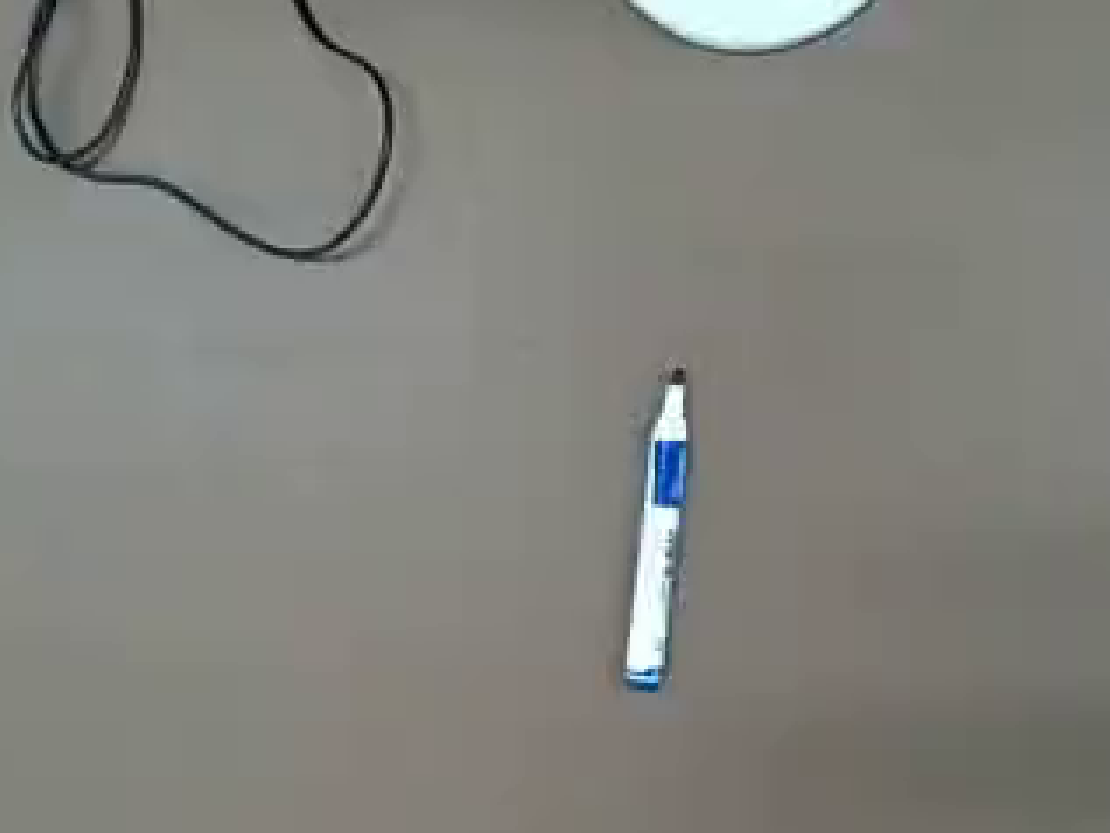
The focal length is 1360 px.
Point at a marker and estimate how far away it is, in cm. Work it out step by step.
Pixel: (656, 523)
Edges: (644, 687), (677, 374)
Span in the image = √((677 - 644)² + (687 - 374)²) = 315 px
Actual span ≈ 13.4 cm
Distance = focal length × actual span / span in the image = 1360 × 13.4 / 315 = 57.9 cm
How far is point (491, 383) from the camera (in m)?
0.58
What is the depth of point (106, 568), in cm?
60.2
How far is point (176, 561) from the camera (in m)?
0.60
